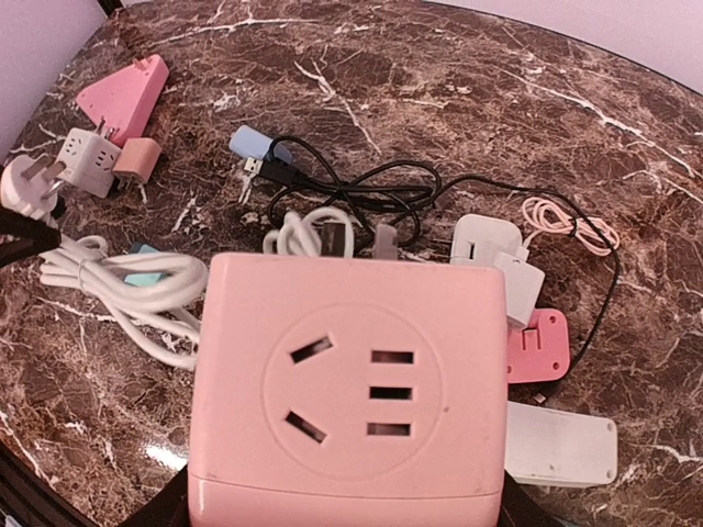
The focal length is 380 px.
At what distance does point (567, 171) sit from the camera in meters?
0.31

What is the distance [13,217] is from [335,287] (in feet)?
0.60

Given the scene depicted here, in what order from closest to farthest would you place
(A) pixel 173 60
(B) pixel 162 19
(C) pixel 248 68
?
(C) pixel 248 68
(A) pixel 173 60
(B) pixel 162 19

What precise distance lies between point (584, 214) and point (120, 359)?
44.7 centimetres

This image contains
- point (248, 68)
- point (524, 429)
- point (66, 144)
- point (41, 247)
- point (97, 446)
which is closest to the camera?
point (41, 247)

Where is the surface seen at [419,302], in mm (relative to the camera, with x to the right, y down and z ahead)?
(14, 7, 68)

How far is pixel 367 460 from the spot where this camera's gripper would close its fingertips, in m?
0.04

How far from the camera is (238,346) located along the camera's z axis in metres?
0.07

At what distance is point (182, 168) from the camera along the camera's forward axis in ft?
1.17

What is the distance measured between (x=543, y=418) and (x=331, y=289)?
223mm

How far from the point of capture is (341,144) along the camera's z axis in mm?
345

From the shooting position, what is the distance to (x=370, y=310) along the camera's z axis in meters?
0.07

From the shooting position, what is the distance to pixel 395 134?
34.2 cm

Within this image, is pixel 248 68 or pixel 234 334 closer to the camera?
pixel 234 334

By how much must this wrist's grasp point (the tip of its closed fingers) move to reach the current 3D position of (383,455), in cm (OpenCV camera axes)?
(0.7, -1.9, -3.5)

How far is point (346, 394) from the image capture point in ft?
0.20

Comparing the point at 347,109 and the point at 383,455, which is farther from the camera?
the point at 347,109

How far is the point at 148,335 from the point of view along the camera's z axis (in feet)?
0.98

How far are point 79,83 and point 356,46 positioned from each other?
43.7 centimetres

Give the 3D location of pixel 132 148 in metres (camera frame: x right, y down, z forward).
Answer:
(-0.220, -0.122, 0.342)

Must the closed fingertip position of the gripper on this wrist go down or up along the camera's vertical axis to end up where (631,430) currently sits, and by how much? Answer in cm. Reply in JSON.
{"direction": "down", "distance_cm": 8.8}

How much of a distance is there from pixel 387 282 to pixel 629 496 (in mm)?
335

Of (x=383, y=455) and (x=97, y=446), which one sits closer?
(x=383, y=455)

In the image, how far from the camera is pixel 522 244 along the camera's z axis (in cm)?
27.1

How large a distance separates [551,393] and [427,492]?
0.834 ft

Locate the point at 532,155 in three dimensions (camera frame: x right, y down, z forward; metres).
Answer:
(0.184, -0.105, 0.322)

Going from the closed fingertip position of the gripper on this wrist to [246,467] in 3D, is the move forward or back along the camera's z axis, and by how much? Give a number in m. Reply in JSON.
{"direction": "back", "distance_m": 0.036}
